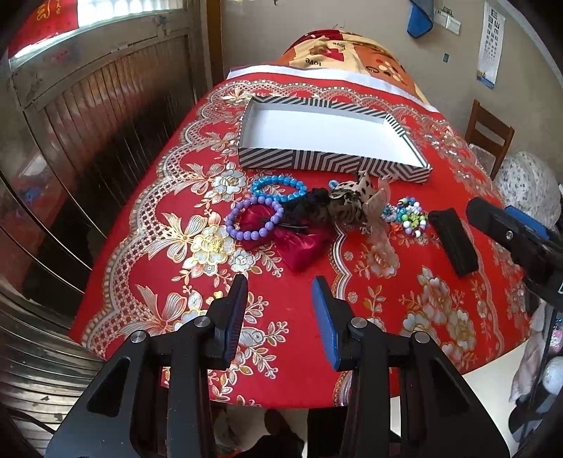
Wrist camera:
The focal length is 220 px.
Determine whether the point at (182, 173) is positioned at a distance of less than 8.5 inches from the camera. -> No
how far between the point at (129, 74) and the point at (306, 81)
No need to be exact. -> About 18 inches
The point at (332, 327) or the point at (376, 89): which one is farther away from the camera? -> The point at (376, 89)
Estimate, in the real 3D scene, the distance from the point at (332, 327) to the point at (182, 173). No need to be exact. -> About 13 inches
Note to self: check how much farther the point at (306, 81) is from the camera than the point at (431, 334). No need to be exact. -> About 13 inches
Estimate the real-world distance between the point at (282, 197) and the point at (431, 334). No need to be exact. -> About 10 inches
